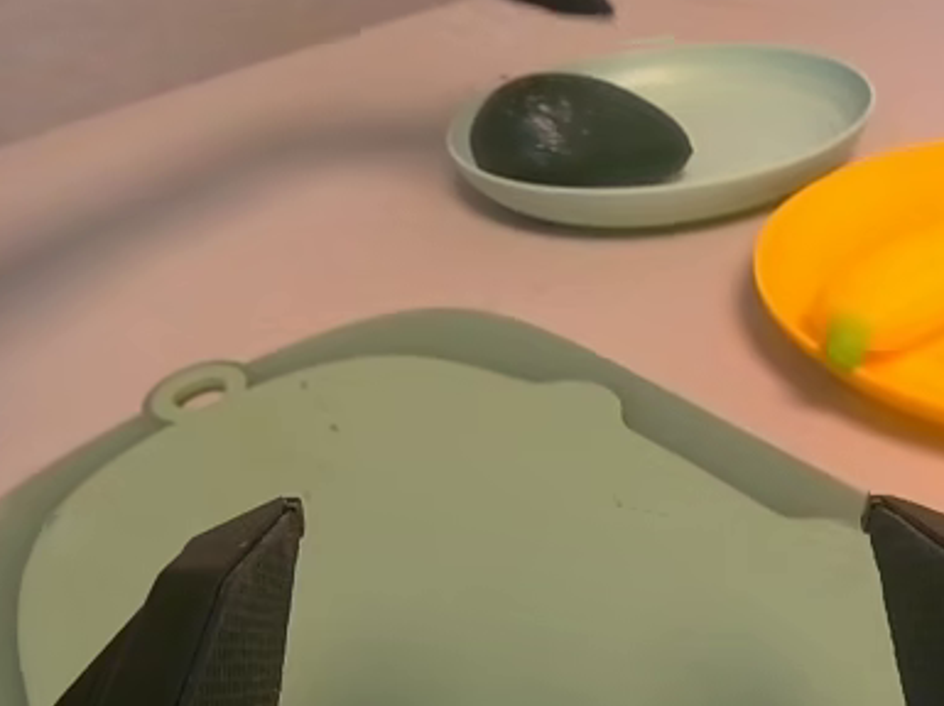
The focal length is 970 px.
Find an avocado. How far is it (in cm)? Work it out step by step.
Position in the image: (548, 131)
Opposite edges: (472, 131), (682, 131)
Size in pixels = 682 − 472 = 210 px
True size ≈ 9.8 cm
Distance = focal length × true size / size in pixels = 970 × 9.8 / 210 = 45.3 cm
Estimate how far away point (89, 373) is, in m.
0.385
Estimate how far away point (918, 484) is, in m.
0.264
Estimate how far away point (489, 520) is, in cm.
27.6
